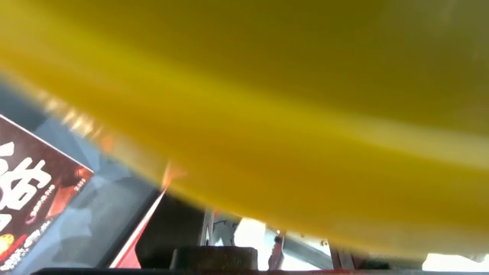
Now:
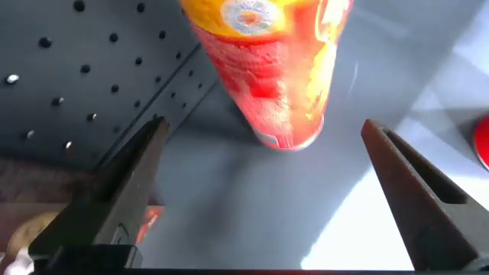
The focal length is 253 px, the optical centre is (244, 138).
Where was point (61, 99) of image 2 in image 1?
out of view
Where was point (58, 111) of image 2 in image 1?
out of view
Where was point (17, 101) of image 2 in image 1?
out of view
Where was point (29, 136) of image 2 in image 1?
out of view
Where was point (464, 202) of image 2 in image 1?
on the gripper
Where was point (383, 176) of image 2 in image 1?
on the gripper
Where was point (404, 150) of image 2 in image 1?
on the gripper
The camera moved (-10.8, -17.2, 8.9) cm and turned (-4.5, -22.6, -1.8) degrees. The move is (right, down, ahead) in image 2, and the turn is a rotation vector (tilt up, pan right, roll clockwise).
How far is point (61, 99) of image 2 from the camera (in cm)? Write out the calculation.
Match in image 1: out of view, so can't triangulate
Depth by eye ≈ 15.1 cm
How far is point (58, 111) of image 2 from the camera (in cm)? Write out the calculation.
Match in image 1: out of view, so can't triangulate
Depth by eye ≈ 15.4 cm
